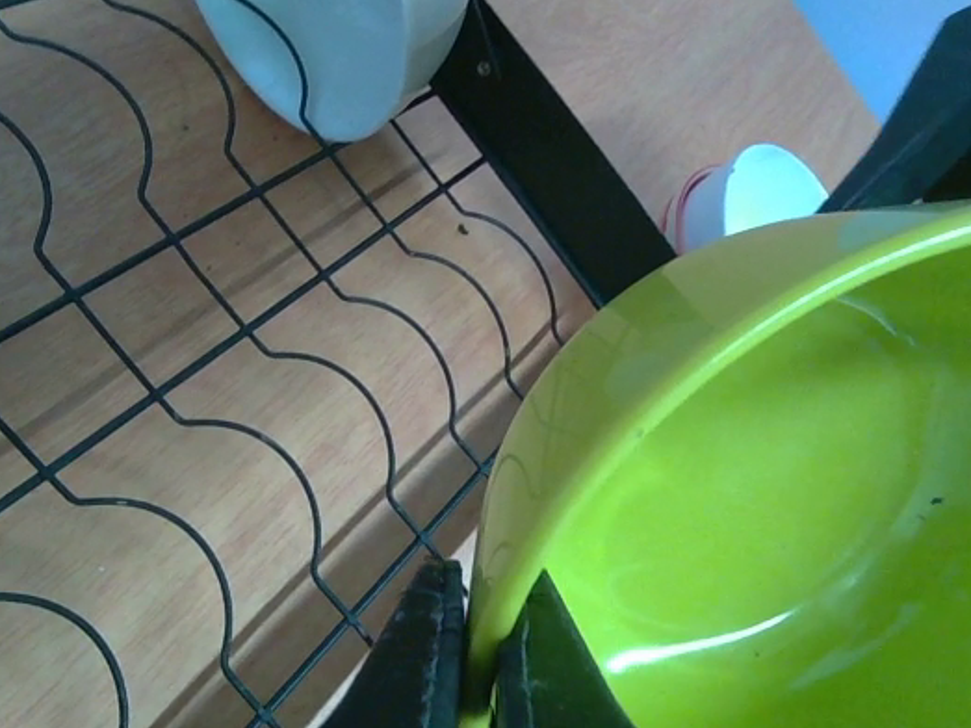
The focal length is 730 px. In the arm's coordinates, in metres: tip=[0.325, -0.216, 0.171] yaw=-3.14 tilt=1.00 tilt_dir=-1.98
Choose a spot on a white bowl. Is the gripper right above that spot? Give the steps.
White bowl: at (392, 19)
Spot straight below the gripper: (202, 638)
Offset right in the image ≈ 0.004 m
Offset up in the image ≈ 0.167 m
Image right, in the arm's axes = (cos(yaw), sin(yaw)) = (cos(-3.14), sin(-3.14)) = (-1.000, -0.002)
Image up, in the arm's axes = (-sin(yaw), cos(yaw)) = (0.002, -1.000)
Move = offset right × image right + offset up × image up = 0.004 × (-1.000, -0.002) + 0.167 × (0.002, -1.000) = (-0.004, -0.167) m
Goal = tip + move = (0.325, -0.216) + (-0.004, -0.167) = (0.321, -0.383) m
Length of the move = √((-0.004)² + (-0.167)²) = 0.167 m
Lined up (within 0.02 m)? 0.167 ≥ 0.02, so no
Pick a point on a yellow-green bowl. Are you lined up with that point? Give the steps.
Yellow-green bowl: at (788, 474)
Spot straight below the gripper: (202, 638)
Offset right in the image ≈ 0.065 m
Offset up in the image ≈ 0.026 m
Image right, in the arm's axes = (cos(yaw), sin(yaw)) = (cos(-3.14), sin(-3.14)) = (-1.000, -0.002)
Image up, in the arm's axes = (-sin(yaw), cos(yaw)) = (0.002, -1.000)
Move = offset right × image right + offset up × image up = 0.065 × (-1.000, -0.002) + 0.026 × (0.002, -1.000) = (-0.065, -0.026) m
Goal = tip + move = (0.325, -0.216) + (-0.065, -0.026) = (0.260, -0.242) m
Length of the move = √((-0.065)² + (-0.026)²) = 0.070 m
Lined up (within 0.02 m)? 0.070 ≥ 0.02, so no
